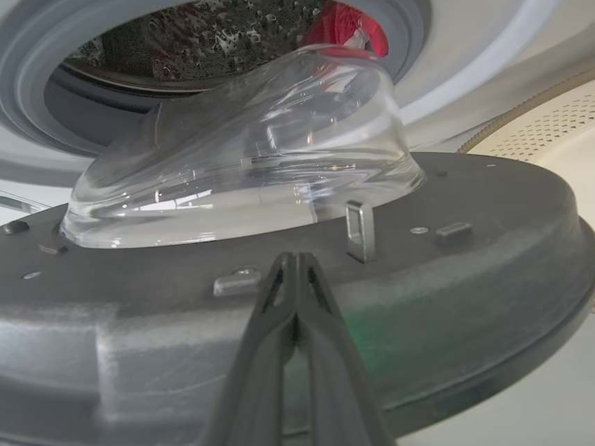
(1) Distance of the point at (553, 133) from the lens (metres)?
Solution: 0.357
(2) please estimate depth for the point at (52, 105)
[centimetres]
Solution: 26.3
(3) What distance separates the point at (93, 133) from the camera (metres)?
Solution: 0.307
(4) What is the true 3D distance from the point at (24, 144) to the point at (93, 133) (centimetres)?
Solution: 5.5
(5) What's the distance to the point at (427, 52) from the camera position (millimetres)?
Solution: 259
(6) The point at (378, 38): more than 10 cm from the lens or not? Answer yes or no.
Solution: Yes.
